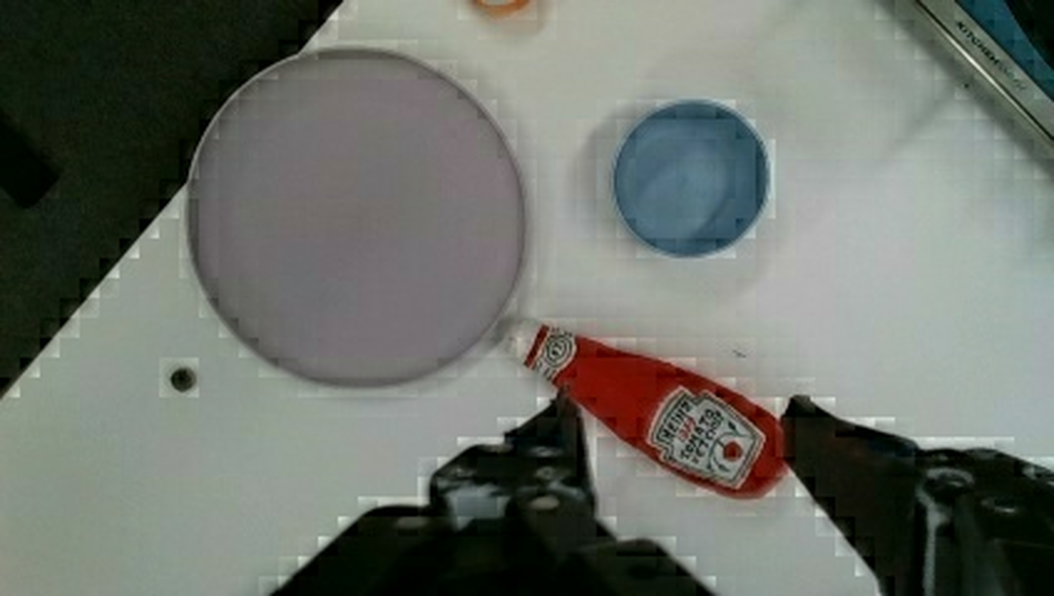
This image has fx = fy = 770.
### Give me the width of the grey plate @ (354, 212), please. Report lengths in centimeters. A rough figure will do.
approx. 24 cm

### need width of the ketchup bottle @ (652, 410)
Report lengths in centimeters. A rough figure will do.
approx. 6 cm

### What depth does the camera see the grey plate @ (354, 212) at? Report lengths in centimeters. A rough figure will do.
approx. 57 cm

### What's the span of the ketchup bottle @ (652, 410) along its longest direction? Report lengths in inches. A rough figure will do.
approx. 8 in

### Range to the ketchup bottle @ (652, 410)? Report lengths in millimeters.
approx. 540 mm

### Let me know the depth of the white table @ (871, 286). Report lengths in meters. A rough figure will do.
approx. 0.59 m

